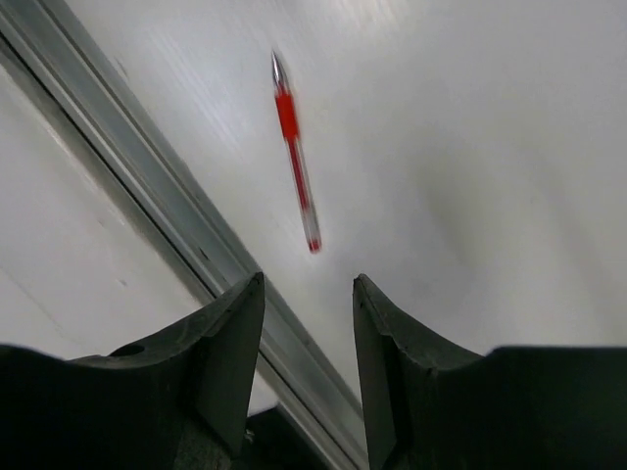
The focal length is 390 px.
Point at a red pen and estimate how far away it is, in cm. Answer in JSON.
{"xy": [284, 98], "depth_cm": 24.5}
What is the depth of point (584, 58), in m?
0.216
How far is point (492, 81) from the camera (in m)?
0.227
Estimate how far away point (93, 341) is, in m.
0.360
